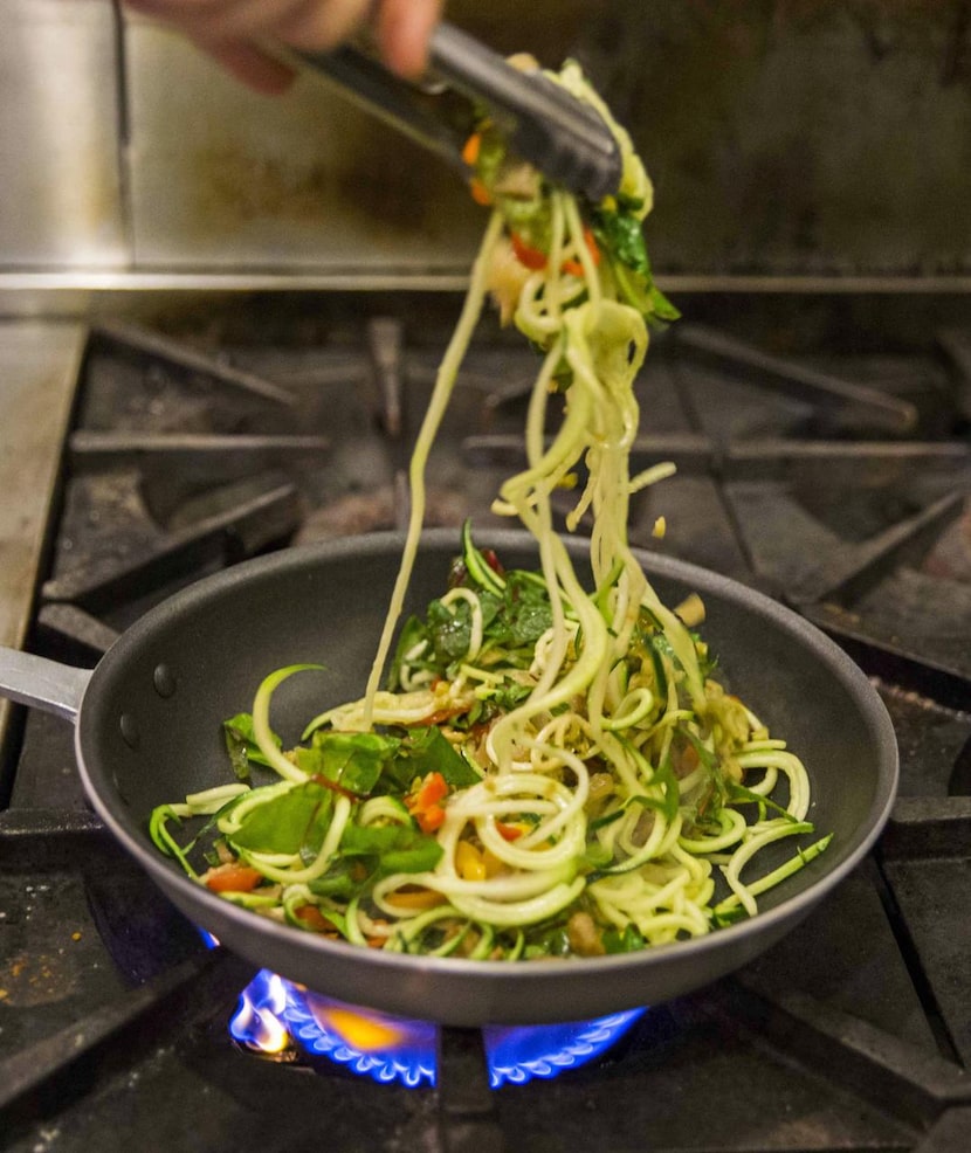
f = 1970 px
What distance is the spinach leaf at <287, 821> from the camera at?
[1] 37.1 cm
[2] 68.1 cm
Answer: 2
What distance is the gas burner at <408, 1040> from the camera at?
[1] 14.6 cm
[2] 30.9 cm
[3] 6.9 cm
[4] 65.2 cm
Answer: 4
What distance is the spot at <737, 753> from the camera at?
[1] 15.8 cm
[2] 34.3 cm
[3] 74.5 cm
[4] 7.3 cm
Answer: 3
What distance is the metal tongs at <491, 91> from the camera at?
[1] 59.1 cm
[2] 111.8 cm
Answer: 1
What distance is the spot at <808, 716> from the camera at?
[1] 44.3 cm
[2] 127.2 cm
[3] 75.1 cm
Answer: 3
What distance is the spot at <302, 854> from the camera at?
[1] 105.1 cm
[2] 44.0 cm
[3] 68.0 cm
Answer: 3
